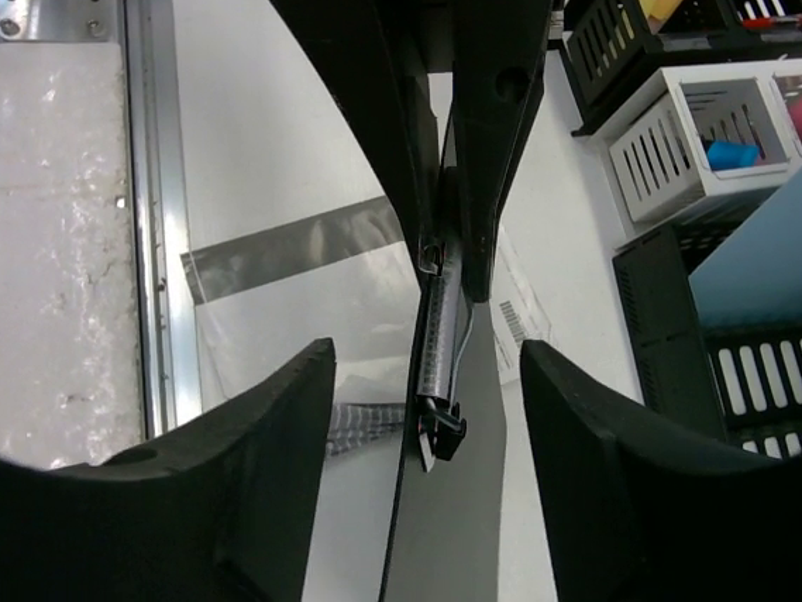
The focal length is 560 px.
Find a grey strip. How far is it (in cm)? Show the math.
Position in the image: (255, 260)
Opposite edges: (284, 224), (299, 273)
Size in the image = sqrt((299 - 284)^2 + (273 - 224)^2) = 51 px
True size ≈ 4.2 cm
Distance = focal length * true size / size in the image = 560 * 4.2 / 51 = 46.1 cm
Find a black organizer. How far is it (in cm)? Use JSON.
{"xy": [611, 55], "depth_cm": 47.6}
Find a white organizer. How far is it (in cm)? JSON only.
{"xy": [663, 178], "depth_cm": 44.7}
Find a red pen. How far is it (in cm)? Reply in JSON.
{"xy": [791, 20], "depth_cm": 47.1}
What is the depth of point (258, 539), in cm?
8.4
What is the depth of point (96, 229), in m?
0.410
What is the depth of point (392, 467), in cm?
41.2
